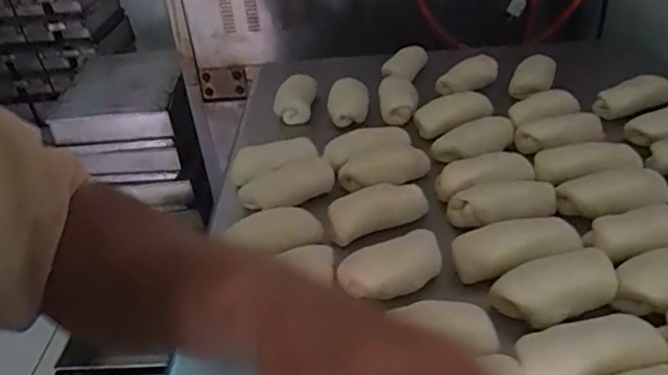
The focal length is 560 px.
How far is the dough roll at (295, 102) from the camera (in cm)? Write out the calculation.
Opposite edges: (295, 74), (295, 125)
Actual size ≈ 8.1 cm
Apparent size = 125 - 74 = 51 px
Depth = focal length · actual size / apparent size = 560 · 8.1 / 51 = 88.9 cm
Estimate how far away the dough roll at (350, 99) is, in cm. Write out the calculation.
Opposite edges: (345, 77), (345, 128)
Actual size ≈ 7.7 cm
Apparent size = 128 - 77 = 51 px
Depth = focal length · actual size / apparent size = 560 · 7.7 / 51 = 84.5 cm
